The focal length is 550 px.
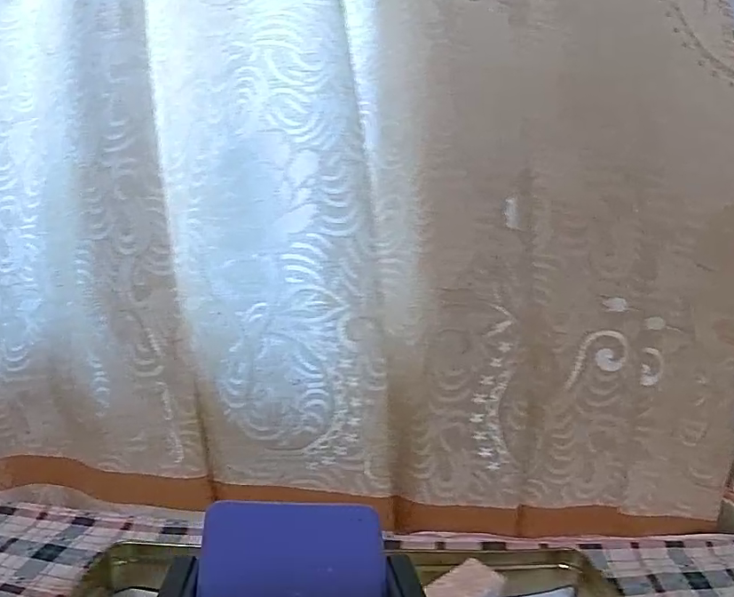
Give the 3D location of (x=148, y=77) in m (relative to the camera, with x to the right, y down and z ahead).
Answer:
(-0.156, -0.177, 0.371)

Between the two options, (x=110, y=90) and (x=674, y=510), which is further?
(x=674, y=510)

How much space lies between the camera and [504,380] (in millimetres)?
390

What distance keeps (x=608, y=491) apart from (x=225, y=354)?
32.5 cm

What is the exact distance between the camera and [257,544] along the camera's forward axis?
0.330 feet

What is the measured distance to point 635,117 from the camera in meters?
0.356

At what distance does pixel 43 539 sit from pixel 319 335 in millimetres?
275

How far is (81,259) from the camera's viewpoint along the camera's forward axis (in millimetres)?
389

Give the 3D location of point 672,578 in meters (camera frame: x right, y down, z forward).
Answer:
(0.243, 0.192, 0.329)

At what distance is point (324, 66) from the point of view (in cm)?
36.0

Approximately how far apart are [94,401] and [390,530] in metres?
0.268

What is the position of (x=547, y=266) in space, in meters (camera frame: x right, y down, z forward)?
(0.128, -0.027, 0.375)

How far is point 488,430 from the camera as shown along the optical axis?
0.396 meters

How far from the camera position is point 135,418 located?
1.313 feet

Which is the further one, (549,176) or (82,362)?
(82,362)

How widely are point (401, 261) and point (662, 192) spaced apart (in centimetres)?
20.7

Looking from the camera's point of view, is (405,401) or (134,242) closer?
(134,242)

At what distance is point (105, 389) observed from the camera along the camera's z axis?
0.399m

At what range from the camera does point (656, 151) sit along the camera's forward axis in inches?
14.08

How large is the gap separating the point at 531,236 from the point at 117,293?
0.993ft

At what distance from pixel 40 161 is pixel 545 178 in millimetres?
411
